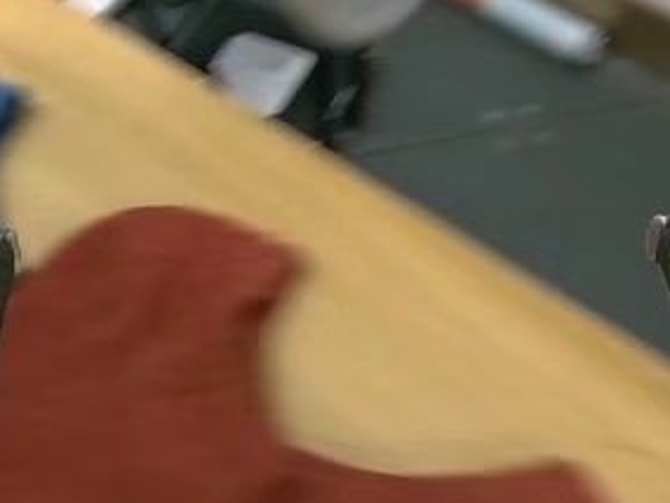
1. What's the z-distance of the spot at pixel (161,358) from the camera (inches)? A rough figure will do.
Approx. 9 inches.
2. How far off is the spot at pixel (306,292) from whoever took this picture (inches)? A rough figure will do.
Approx. 10 inches.
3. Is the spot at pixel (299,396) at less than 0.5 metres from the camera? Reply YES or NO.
YES.
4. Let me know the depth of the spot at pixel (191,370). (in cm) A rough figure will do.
Approx. 23 centimetres.
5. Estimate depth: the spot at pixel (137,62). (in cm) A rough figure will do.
Approx. 29 centimetres.
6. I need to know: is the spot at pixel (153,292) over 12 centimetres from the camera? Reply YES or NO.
YES.
